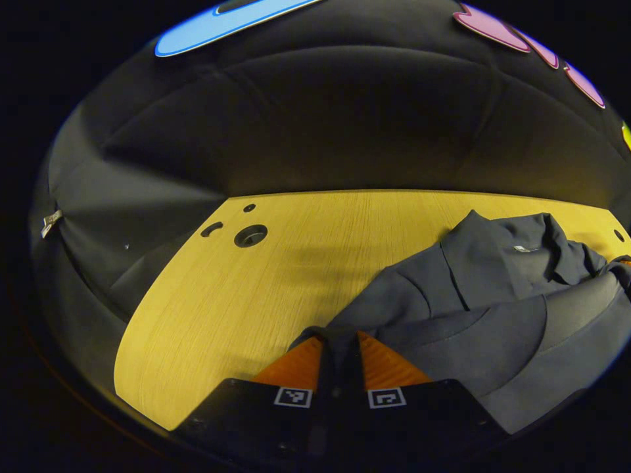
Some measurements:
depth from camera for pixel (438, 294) 162 millimeters.
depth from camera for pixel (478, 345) 107 millimeters.
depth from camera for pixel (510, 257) 158 millimeters.
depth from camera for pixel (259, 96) 191 millimeters.
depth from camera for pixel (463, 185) 273 millimeters.
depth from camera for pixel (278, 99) 196 millimeters.
